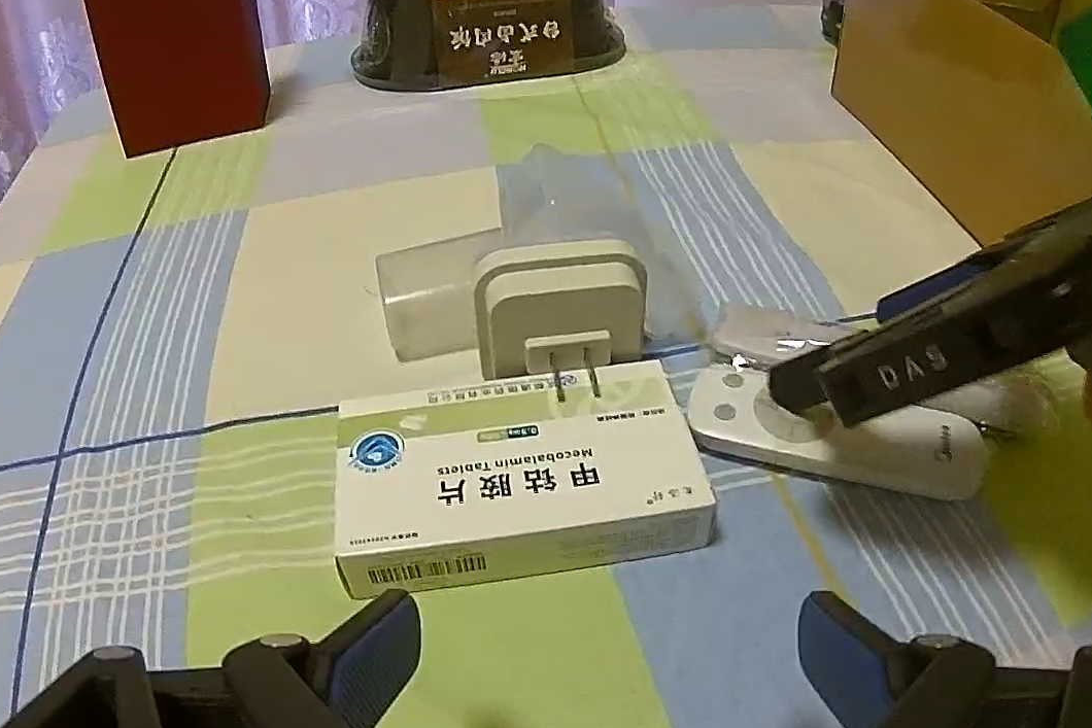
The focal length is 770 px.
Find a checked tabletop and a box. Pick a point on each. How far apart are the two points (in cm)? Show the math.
Checked tabletop: pixel (113, 378), depth: about 29.4 cm
Box: pixel (515, 481), depth: about 23.8 cm
Offset across the image: about 19.8 cm
Depth offset = 29.4 - 23.8 = 5.6 cm
Distance = sqrt(offset across the image^2 + depth offset^2) = sqrt(19.8^2 + 5.6^2) = 20.6 cm
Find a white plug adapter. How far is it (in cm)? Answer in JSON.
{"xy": [556, 306], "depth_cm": 26.1}
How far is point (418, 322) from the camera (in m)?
0.301
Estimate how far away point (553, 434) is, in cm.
25.3
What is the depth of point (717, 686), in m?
0.217
